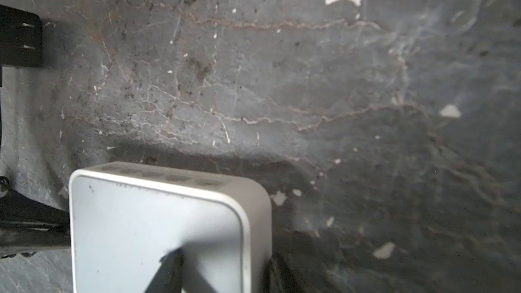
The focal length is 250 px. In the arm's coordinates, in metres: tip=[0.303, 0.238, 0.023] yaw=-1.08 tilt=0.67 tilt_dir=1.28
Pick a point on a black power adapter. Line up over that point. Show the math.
Black power adapter: pixel (3, 28)
Spot straight below the gripper: (223, 264)
Gap right in the picture ~ -0.155 m
Gap up in the picture ~ 0.106 m
Picture right, in the arm's axes = (cos(yaw), sin(yaw)) = (cos(-1.08), sin(-1.08)) = (0.471, -0.882)
Picture up, in the arm's axes = (-sin(yaw), cos(yaw)) = (0.882, 0.471)
Move = gap right * picture right + gap up * picture up = -0.155 * (0.471, -0.882) + 0.106 * (0.882, 0.471) = (0.020, 0.187) m
New position = tip + move = (0.303, 0.238) + (0.020, 0.187) = (0.323, 0.425) m
Length of the move = sqrt(0.020**2 + 0.187**2) = 0.188 m
Lined up before the move (within 0.02 m)? 0.188 >= 0.02, so no
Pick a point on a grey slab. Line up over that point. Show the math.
Grey slab: pixel (300, 97)
Spot straight below the gripper: (223, 264)
Gap right in the picture ~ 0.026 m
Gap up in the picture ~ 0.059 m
Picture right, in the arm's axes = (cos(yaw), sin(yaw)) = (cos(-1.08), sin(-1.08)) = (0.471, -0.882)
Picture up, in the arm's axes = (-sin(yaw), cos(yaw)) = (0.882, 0.471)
Move = gap right * picture right + gap up * picture up = 0.026 * (0.471, -0.882) + 0.059 * (0.882, 0.471) = (0.064, 0.005) m
New position = tip + move = (0.303, 0.238) + (0.064, 0.005) = (0.367, 0.243) m
Length of the move = sqrt(0.064**2 + 0.005**2) = 0.064 m
Lined up before the move (within 0.02 m)? 0.064 >= 0.02, so no
